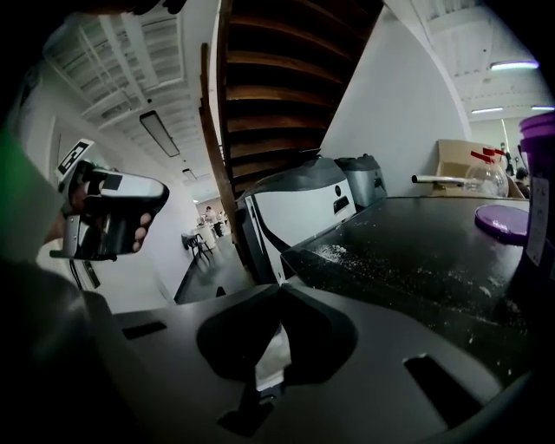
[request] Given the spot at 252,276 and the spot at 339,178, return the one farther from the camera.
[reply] The spot at 252,276
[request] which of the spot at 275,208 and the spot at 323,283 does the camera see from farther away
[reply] The spot at 275,208
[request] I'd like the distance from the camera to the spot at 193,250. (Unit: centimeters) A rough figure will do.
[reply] About 304 cm
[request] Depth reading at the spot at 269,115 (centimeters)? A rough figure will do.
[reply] About 108 cm
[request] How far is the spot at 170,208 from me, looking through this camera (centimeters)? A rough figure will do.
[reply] About 259 cm
